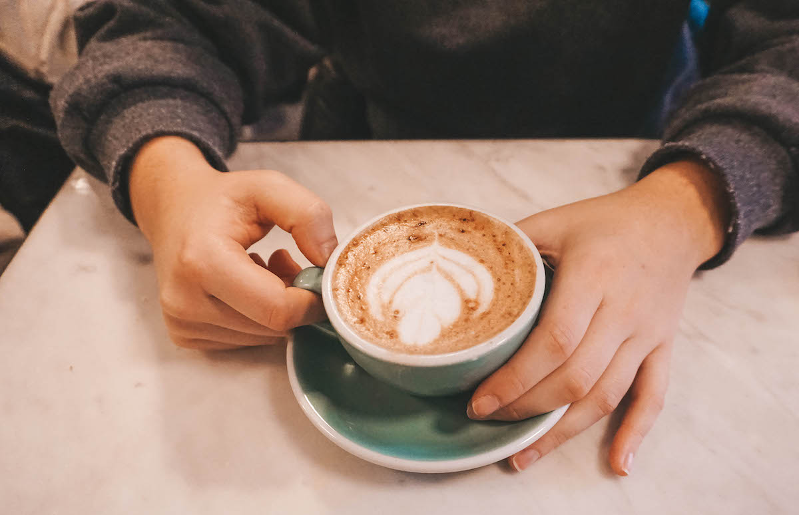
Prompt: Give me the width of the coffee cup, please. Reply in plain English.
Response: The true width of the coffee cup is 3.7 in.

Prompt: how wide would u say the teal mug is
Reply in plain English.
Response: The teal mug is roughly 4.1 in across.

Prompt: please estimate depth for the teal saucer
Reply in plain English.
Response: Looking through the camera, the teal saucer is about 11.3 in away.

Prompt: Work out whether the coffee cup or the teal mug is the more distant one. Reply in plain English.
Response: In this photo, of the coffee cup and the teal mug, the more distant one is the coffee cup.

